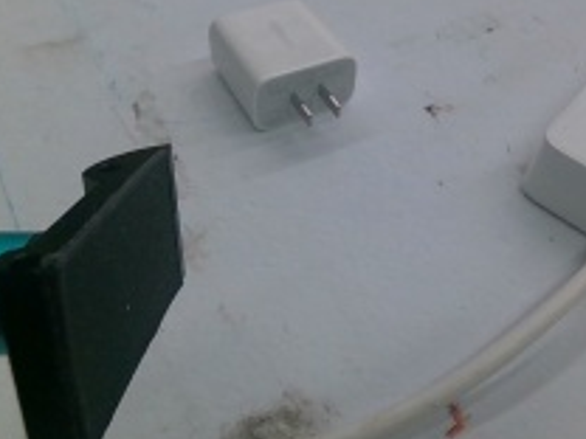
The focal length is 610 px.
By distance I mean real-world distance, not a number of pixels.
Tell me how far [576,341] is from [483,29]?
177mm

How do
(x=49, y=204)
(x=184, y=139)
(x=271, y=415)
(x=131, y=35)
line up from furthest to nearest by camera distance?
(x=131, y=35)
(x=184, y=139)
(x=49, y=204)
(x=271, y=415)

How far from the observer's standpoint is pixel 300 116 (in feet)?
0.856

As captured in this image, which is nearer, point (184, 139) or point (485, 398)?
point (485, 398)

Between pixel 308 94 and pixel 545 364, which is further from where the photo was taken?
pixel 308 94

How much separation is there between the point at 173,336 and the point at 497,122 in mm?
163

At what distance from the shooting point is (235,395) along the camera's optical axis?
0.619ft

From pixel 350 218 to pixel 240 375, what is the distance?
7.1 centimetres

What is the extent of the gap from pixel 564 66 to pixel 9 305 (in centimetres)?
28.7

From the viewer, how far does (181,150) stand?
0.250 meters

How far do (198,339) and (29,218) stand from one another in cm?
8.0

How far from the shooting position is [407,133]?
258mm

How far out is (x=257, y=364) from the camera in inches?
7.67

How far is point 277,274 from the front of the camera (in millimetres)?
214

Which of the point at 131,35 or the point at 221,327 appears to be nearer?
the point at 221,327

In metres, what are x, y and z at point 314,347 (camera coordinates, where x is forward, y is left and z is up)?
(0.198, -0.007, -0.040)

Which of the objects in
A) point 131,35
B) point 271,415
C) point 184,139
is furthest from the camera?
point 131,35

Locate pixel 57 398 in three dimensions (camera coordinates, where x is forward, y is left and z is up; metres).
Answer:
(0.075, 0.027, -0.020)

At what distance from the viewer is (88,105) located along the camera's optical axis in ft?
0.870

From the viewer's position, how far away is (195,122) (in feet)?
0.853

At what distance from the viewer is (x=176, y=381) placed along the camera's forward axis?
0.629ft

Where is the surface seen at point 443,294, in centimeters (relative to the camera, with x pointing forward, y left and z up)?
(21.0, -5.2, -2.6)

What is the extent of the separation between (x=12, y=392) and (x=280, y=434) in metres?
0.079
